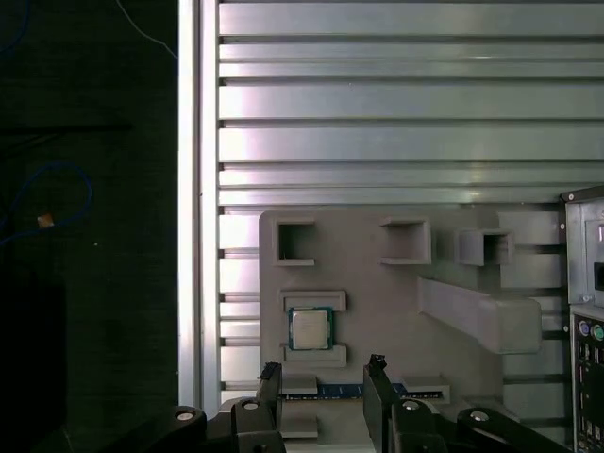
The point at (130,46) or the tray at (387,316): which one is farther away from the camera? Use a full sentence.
When the point at (130,46) and the tray at (387,316) are compared by camera distance, the farther is the point at (130,46).
